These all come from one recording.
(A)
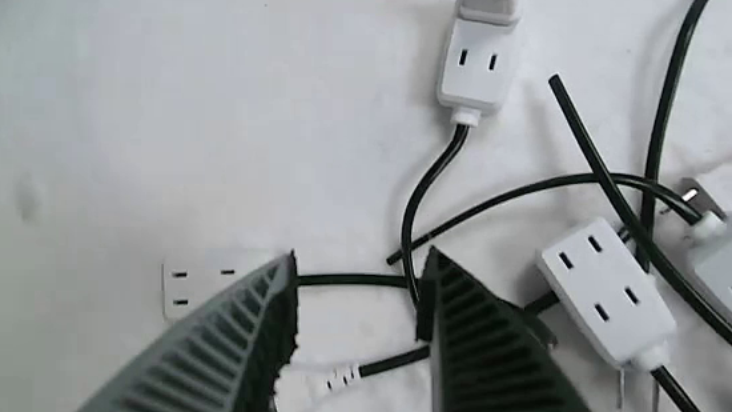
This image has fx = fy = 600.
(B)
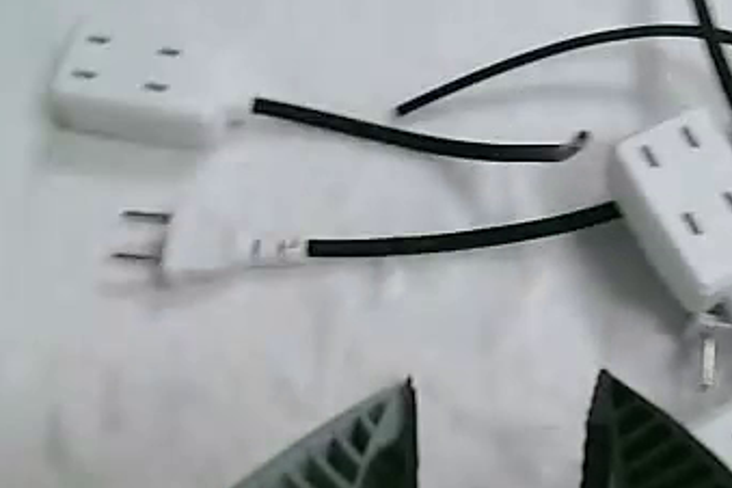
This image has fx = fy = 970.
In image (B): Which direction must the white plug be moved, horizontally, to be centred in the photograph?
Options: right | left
right
